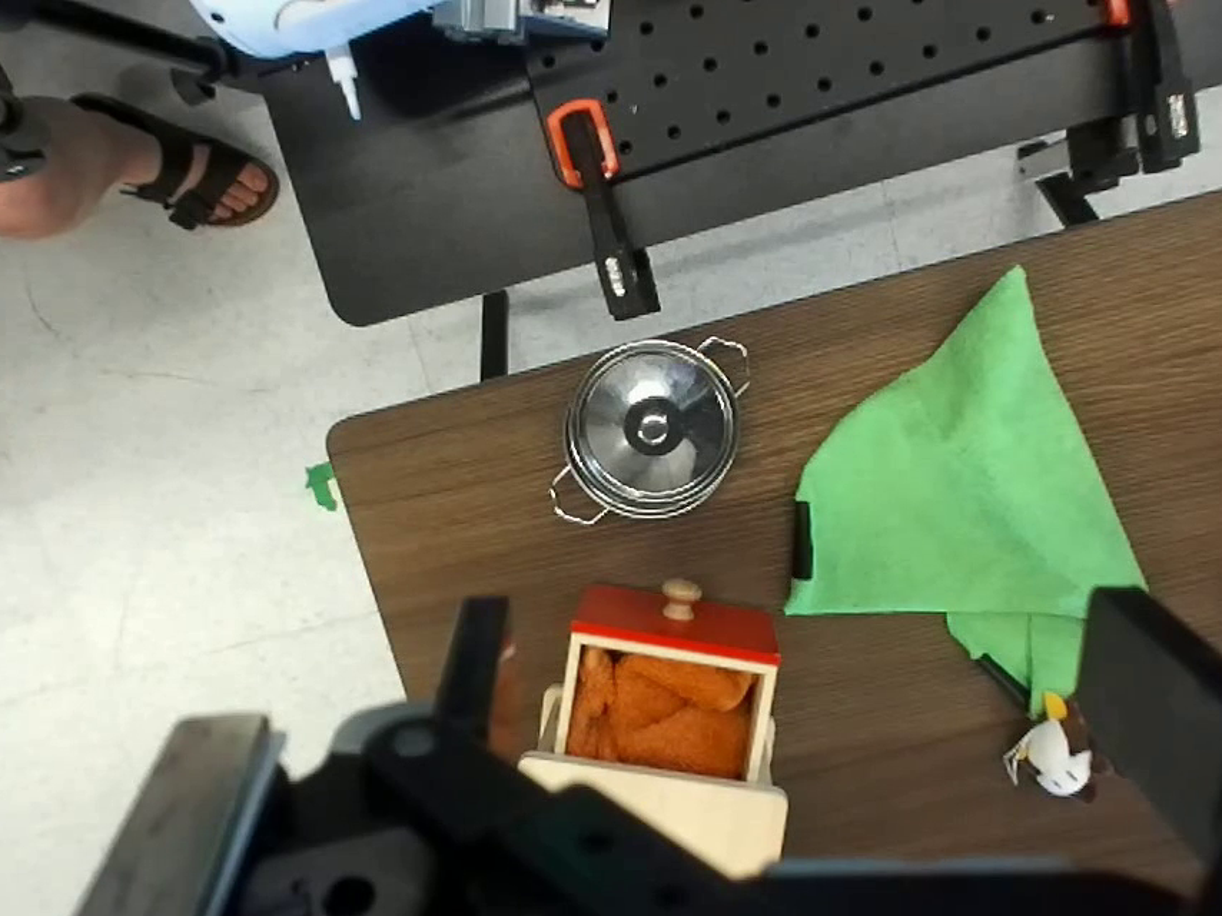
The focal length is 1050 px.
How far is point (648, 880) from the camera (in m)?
0.085
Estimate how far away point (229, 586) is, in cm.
154.5
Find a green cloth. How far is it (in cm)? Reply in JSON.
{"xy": [963, 524], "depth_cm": 60.3}
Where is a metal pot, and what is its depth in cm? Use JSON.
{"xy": [653, 412], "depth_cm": 61.5}
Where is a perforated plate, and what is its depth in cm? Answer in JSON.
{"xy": [710, 73], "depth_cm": 56.4}
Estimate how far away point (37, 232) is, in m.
0.959
